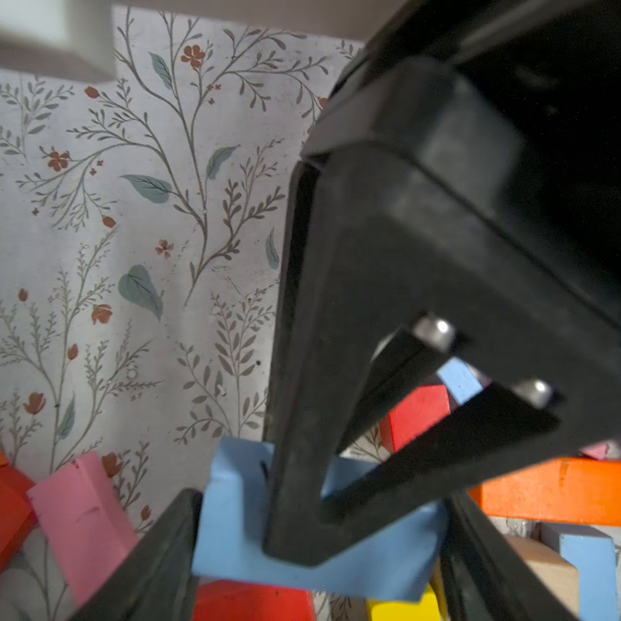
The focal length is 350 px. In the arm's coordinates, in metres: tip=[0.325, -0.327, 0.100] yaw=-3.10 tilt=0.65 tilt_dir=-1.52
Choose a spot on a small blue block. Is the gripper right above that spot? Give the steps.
Small blue block: at (385, 570)
Going straight down, the gripper lands at: (328, 504)
Offset right in the image: about 0.013 m
Offset up in the image: about -0.013 m
Image right, in the arm's axes = (cos(yaw), sin(yaw)) = (cos(-3.10), sin(-3.10)) = (-0.999, -0.042)
Image up, in the arm's axes = (-sin(yaw), cos(yaw)) = (0.042, -0.999)
Move = offset right * image right + offset up * image up = 0.013 * (-0.999, -0.042) + (-0.013) * (0.042, -0.999) = (-0.014, 0.012) m
Goal = tip + move = (0.325, -0.327) + (-0.014, 0.012) = (0.311, -0.315) m
Length of the move = sqrt((-0.014)^2 + 0.012^2) = 0.018 m
Lined up (within 0.02 m)? 0.018 < 0.02, so yes
